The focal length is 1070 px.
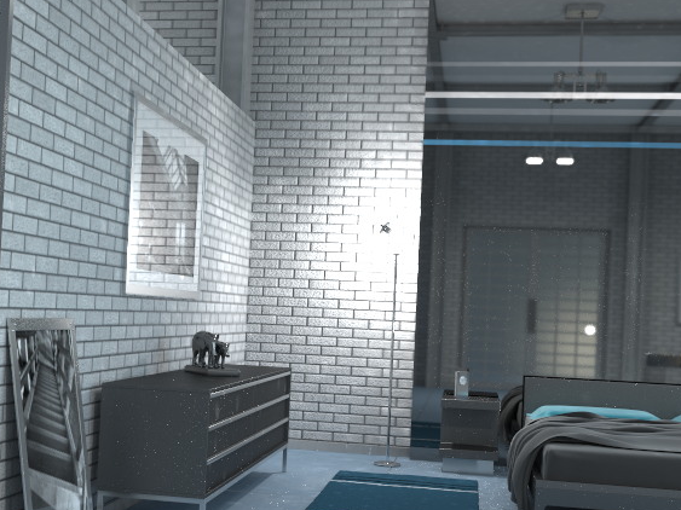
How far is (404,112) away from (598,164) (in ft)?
4.79

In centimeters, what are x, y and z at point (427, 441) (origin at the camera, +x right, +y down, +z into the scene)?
(63, 137, 789)

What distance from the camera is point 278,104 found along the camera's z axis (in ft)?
27.3

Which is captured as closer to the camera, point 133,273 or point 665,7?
point 133,273

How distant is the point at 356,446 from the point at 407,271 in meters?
1.38

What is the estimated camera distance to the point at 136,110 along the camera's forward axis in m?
5.31

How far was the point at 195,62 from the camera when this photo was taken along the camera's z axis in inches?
332

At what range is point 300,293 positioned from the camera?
27.0ft

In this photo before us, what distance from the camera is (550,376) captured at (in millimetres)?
7818

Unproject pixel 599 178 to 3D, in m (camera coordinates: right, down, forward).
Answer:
(1.84, -0.55, 7.86)

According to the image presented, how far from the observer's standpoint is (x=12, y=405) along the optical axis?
3.99m

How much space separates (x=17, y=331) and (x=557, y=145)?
4.92m

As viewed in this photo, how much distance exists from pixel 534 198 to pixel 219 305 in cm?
241

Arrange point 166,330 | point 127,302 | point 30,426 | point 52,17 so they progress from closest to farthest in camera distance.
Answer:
point 30,426 < point 52,17 < point 127,302 < point 166,330

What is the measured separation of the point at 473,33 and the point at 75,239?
14.2ft

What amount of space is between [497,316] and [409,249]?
2.79ft

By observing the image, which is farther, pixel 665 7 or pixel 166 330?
pixel 665 7

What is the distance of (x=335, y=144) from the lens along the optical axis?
8254mm

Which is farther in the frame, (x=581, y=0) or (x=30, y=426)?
(x=581, y=0)

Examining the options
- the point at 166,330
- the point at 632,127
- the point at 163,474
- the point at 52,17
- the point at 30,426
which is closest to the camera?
the point at 30,426

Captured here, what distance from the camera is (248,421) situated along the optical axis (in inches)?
227

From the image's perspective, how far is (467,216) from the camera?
795cm

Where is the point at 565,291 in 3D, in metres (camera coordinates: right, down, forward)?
(1.60, 0.27, 7.84)
